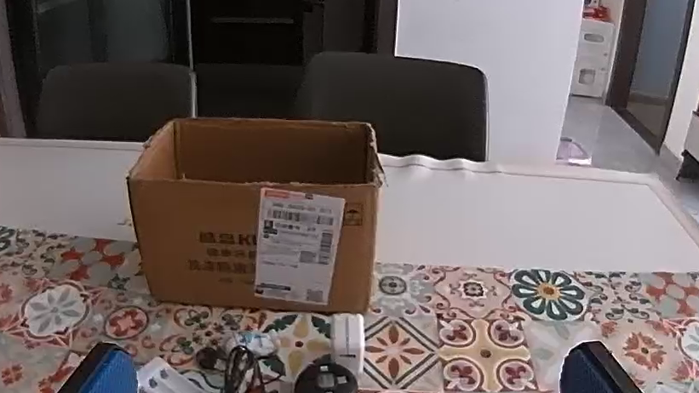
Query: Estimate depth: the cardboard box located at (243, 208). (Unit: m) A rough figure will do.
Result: 0.47 meters
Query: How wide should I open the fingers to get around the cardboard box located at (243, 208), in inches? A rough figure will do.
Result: 9 inches
